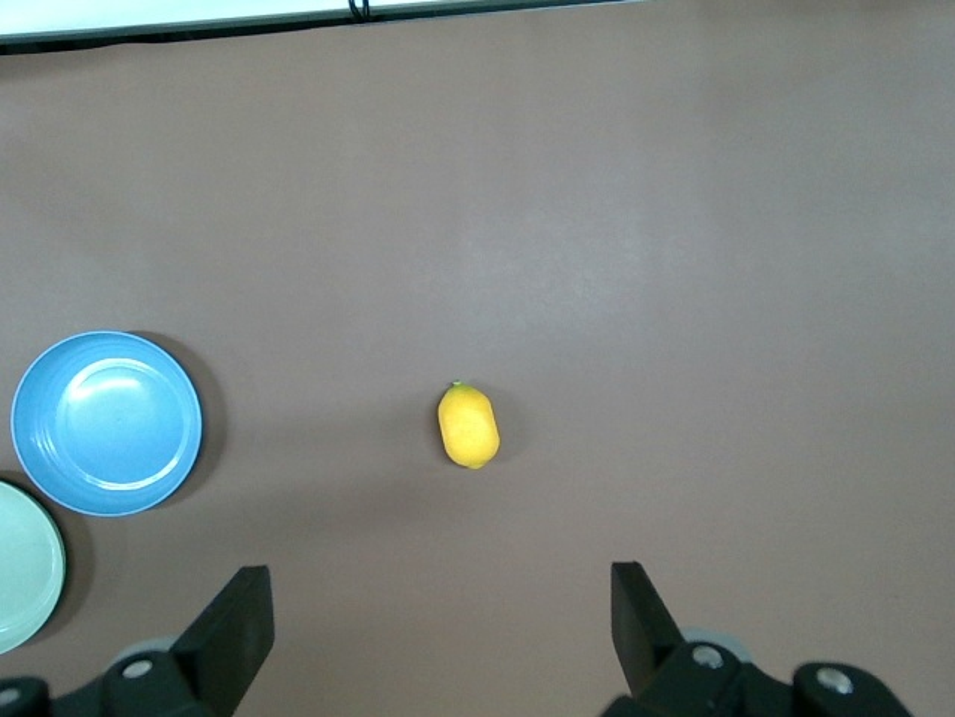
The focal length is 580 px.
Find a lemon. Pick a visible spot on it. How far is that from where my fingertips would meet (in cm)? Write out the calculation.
Where the fingertips would meet: at (442, 571), depth ≈ 16.4 cm
Lemon: at (466, 414), depth ≈ 57.9 cm
Forward = object depth - fingertip depth = 57.9 - 16.4 = 41.5 cm
Right of the fingertips ≈ -0.4 cm
Down from the fingertips ≈ -0.6 cm
Total distance = √(forward² + right² + down²) = √(41.5² + (-0.4)² + (-0.6)²) = 41.5 cm
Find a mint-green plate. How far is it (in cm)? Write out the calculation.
Pixel: (32, 544)
Edge pixels: (32, 498), (32, 635)
Size in the image = 635 - 498 = 137 px
Real size ≈ 14.5 cm
Depth = focal length × real size / size in the image = 580 × 14.5 / 137 = 61.4 cm
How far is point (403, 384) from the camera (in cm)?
63.5
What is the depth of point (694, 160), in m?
0.631
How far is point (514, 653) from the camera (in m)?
0.649
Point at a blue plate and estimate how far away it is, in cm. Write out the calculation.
Pixel: (108, 417)
Edge pixels: (12, 424), (200, 424)
Size in the image = 200 - 12 = 188 px
Real size ≈ 19.5 cm
Depth = focal length × real size / size in the image = 580 × 19.5 / 188 = 60.2 cm
